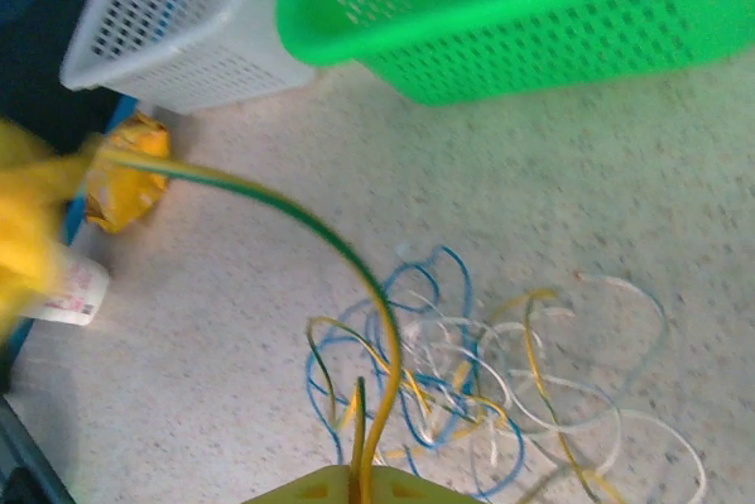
From the gripper, is the white basket at (183, 56) toward the left or right edge of the image?
A. right
B. left
Answer:
B
Is the gripper to the right of the yellow snack packet at (121, 195)?
A. Yes
B. No
Answer:
A
To bring the white basket at (183, 56) over to the yellow snack packet at (121, 195), does the robot need to move it down or up in the image?
A. up
B. down
Answer:
B
If the green basket at (445, 51) is the reference, is the white basket at (183, 56) closer to the camera or farther away?
A. closer
B. farther
Answer:
B
In the image, to move the green basket at (445, 51) to the yellow snack packet at (121, 195), is the direction down or up?
A. up
B. down
Answer:
B
